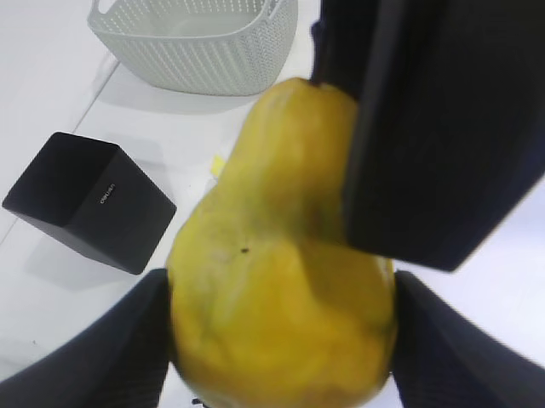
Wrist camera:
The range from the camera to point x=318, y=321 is 8.7cm.
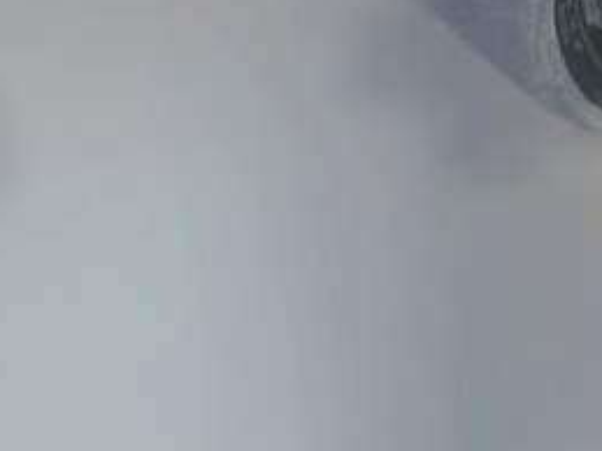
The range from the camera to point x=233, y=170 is 30.2cm.
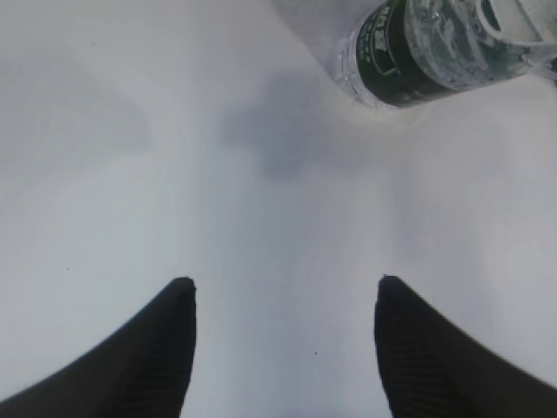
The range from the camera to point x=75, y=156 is 23.9cm.
